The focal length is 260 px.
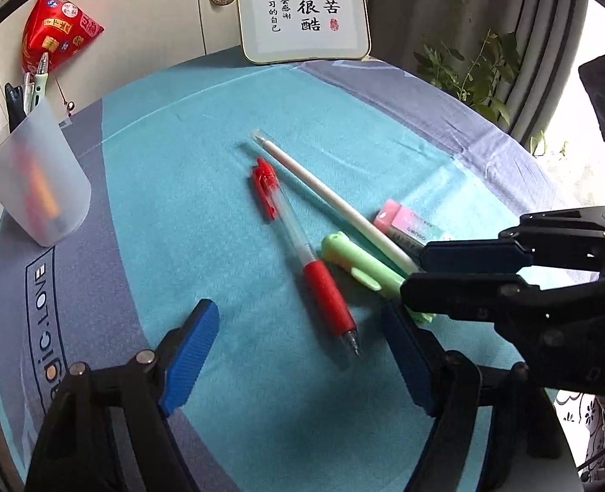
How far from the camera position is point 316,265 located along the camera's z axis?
123 millimetres

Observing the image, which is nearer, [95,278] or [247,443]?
[247,443]

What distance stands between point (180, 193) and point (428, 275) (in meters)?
0.155

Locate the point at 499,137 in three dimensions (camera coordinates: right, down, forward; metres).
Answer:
(0.228, -0.122, 0.221)

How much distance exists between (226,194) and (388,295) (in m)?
0.113

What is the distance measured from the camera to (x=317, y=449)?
0.086 m

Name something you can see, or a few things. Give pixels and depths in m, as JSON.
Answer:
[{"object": "red pen", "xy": [304, 256], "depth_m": 0.132}]

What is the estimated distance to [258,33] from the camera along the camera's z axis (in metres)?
0.264

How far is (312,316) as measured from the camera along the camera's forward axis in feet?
0.391

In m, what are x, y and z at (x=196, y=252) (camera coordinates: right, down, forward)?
(-0.058, 0.004, 0.137)

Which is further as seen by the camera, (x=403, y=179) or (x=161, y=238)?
(x=403, y=179)

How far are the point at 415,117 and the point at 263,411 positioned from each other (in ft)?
0.887

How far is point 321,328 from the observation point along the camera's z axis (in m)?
0.116

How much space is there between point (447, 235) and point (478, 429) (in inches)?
4.32

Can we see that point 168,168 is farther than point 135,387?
Yes

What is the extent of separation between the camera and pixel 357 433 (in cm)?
9.0

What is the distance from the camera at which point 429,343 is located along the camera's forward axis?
3.17 inches

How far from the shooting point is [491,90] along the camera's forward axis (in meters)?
0.456
